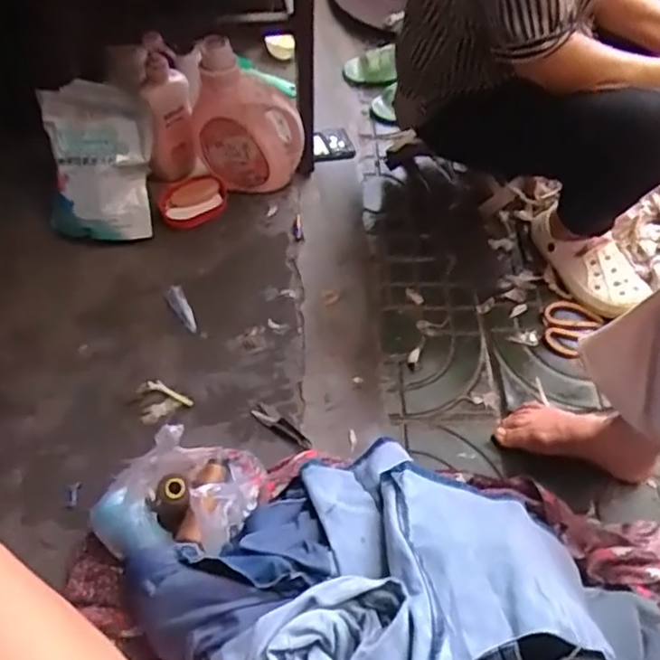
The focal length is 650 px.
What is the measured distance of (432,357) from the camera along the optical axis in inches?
41.26

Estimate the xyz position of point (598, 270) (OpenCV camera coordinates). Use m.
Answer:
(0.453, -0.100, 1.087)

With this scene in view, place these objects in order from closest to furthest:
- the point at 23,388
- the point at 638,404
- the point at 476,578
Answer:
1. the point at 476,578
2. the point at 638,404
3. the point at 23,388

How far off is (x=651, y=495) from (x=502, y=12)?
696mm

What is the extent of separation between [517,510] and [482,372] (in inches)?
13.47

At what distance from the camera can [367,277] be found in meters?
1.098

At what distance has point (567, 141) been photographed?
101.3 cm

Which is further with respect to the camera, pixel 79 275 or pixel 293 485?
pixel 79 275

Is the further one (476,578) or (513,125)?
(513,125)

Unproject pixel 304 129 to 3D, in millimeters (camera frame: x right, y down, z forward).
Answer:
(-44, -344, 1109)

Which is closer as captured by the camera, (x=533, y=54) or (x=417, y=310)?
(x=533, y=54)

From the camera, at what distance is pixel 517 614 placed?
1.948ft

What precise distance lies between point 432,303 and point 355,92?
0.537m

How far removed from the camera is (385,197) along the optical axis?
129.3 cm

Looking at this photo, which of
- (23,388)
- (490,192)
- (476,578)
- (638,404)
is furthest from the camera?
(490,192)

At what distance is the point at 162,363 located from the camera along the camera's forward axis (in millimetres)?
991

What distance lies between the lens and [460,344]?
1077 millimetres

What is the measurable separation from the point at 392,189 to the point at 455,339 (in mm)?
382

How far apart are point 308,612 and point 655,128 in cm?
71.3

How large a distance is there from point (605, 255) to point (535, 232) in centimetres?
13.0

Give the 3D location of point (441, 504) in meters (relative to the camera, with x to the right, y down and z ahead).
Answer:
(0.124, 0.195, 0.719)

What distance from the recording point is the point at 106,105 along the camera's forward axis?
99.1 centimetres

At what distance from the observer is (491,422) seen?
0.997 metres
